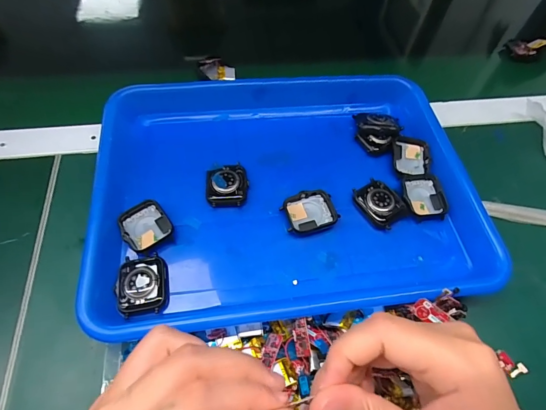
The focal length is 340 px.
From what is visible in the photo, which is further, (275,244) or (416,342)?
(275,244)

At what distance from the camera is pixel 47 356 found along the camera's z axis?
261 millimetres

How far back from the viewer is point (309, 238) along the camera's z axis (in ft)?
0.96

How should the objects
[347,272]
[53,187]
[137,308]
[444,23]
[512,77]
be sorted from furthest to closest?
[444,23]
[512,77]
[53,187]
[347,272]
[137,308]

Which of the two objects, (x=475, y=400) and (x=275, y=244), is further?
(x=275, y=244)

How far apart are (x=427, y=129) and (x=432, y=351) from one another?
0.866 ft

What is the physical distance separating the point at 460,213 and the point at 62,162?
0.39 m

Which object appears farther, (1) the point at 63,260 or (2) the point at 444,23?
(2) the point at 444,23

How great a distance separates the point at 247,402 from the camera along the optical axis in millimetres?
140

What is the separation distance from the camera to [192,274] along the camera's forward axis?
0.898 ft

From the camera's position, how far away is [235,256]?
0.28m

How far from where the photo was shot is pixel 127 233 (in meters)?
0.28

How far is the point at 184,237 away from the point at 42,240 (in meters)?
0.13

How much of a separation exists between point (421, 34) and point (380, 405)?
6.123 feet

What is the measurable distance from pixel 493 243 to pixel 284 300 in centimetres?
17.8

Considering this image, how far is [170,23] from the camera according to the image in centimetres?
102.9

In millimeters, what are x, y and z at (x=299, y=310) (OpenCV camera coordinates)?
(20, 82, 265)

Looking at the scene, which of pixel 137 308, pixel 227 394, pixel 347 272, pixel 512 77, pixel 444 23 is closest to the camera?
pixel 227 394

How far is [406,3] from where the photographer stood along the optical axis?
1655 millimetres

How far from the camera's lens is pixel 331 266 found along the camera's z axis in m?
0.28

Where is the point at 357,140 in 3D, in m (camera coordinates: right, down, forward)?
(0.087, -0.067, 0.351)

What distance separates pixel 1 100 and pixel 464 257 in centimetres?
54.3

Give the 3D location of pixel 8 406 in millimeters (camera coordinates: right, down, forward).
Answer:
(-184, 140, 237)
